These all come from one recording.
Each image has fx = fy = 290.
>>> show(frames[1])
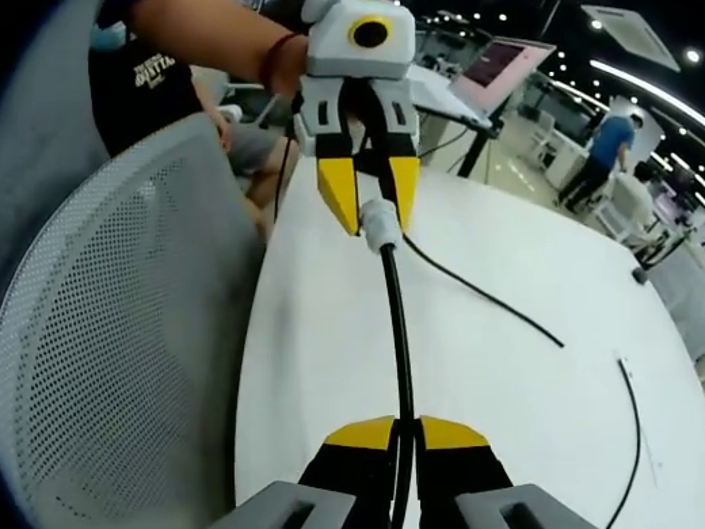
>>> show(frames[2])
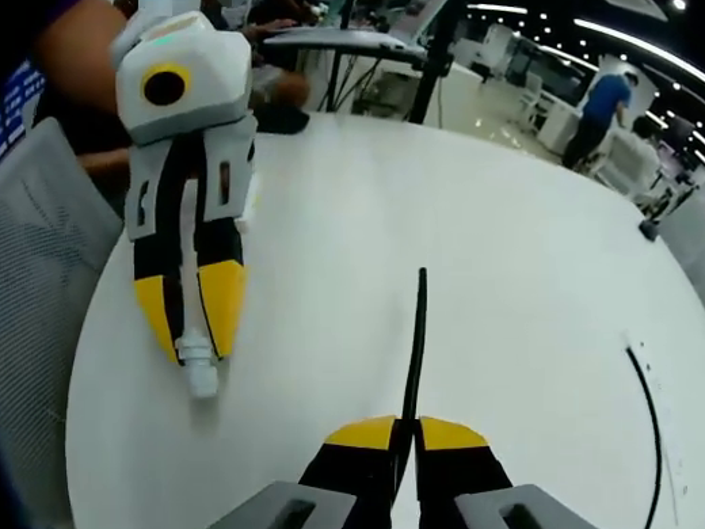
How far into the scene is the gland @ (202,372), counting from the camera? around 12.3cm
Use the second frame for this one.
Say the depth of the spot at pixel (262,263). around 23.3cm
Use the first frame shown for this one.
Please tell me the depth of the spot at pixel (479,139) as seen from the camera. around 66.7cm
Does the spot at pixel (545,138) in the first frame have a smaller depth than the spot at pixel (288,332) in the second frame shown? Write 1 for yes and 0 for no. 0
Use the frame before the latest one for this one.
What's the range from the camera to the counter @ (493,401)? around 25.1cm
